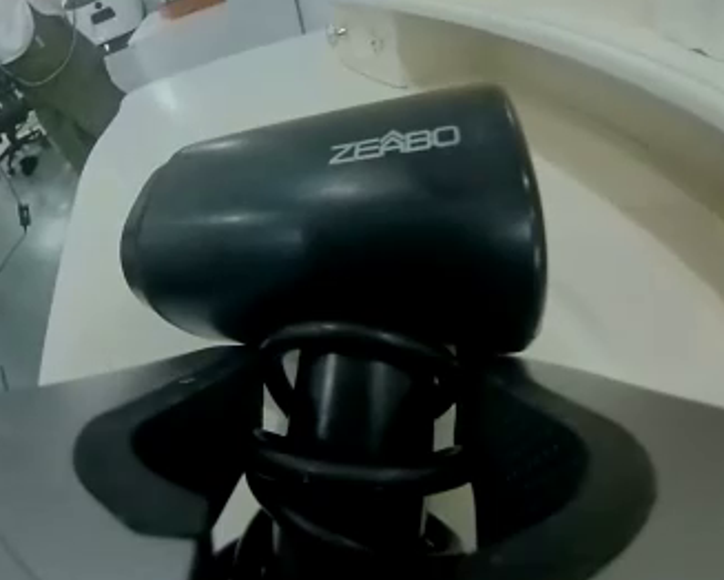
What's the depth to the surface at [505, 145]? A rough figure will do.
Estimated at 0.08 metres.

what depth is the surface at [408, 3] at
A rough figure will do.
Somewhere near 0.16 metres.

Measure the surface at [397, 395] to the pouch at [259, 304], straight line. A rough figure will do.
I don't see any pouch in this image.

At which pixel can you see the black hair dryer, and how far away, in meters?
[344, 218], 0.08 metres

